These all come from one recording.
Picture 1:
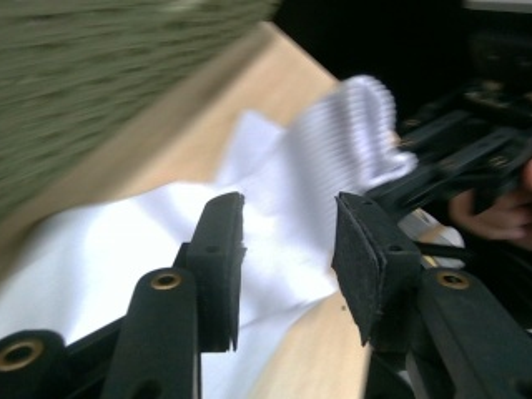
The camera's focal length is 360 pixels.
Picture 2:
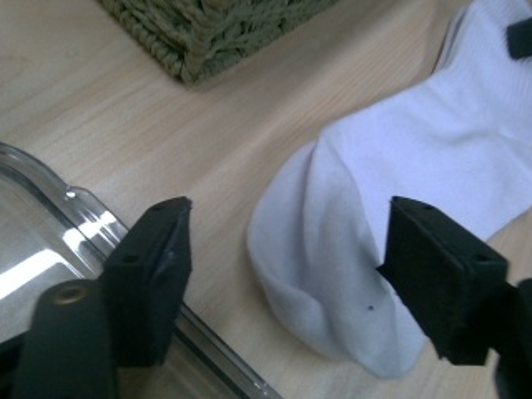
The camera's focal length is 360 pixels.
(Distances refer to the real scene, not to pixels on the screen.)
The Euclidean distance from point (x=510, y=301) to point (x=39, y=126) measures 0.128 metres.
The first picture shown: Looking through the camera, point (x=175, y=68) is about 0.220 metres away.
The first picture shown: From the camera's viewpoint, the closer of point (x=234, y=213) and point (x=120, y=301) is point (x=234, y=213).
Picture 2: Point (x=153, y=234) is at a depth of 0.074 metres.
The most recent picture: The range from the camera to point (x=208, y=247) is 0.118 metres.
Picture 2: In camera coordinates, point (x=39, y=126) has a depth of 0.108 metres.
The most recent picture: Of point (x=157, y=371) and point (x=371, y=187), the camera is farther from point (x=371, y=187).
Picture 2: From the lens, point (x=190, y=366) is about 0.100 metres away.
